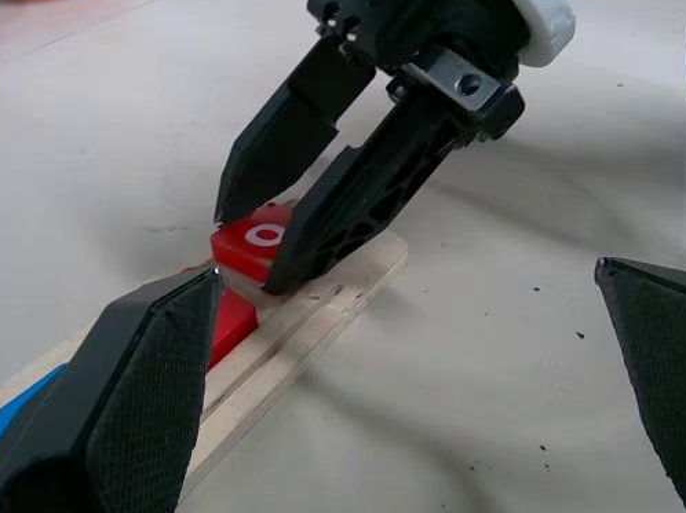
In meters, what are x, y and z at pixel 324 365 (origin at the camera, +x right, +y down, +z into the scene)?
(-0.005, 0.033, 0.165)

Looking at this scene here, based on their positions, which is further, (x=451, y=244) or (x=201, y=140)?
(x=201, y=140)

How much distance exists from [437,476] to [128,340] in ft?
0.31

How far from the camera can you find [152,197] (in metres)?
0.22

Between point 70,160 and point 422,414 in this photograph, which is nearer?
point 422,414

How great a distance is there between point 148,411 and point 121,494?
1.0 cm

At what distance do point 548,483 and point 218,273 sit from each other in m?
0.10

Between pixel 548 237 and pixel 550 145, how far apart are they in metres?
0.07

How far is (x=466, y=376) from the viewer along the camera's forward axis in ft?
0.53

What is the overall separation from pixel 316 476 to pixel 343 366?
0.04 m

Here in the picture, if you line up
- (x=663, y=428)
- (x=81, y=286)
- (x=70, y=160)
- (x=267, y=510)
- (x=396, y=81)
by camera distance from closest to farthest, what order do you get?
(x=663, y=428), (x=267, y=510), (x=396, y=81), (x=81, y=286), (x=70, y=160)

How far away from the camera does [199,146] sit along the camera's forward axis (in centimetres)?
25.1

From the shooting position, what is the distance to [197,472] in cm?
13.8

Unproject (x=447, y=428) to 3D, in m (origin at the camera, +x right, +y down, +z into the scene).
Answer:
(0.029, 0.047, 0.148)

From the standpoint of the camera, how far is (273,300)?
6.99 inches

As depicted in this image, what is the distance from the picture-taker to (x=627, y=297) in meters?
0.09

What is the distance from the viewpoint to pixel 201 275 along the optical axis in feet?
0.32

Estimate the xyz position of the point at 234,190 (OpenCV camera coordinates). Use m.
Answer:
(-0.035, -0.022, 0.182)

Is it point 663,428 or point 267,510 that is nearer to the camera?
point 663,428

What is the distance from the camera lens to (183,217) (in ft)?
0.71

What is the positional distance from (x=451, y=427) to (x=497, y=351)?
0.03 m

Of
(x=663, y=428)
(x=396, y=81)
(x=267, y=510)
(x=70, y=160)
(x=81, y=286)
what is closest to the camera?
(x=663, y=428)

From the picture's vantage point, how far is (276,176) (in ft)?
0.62
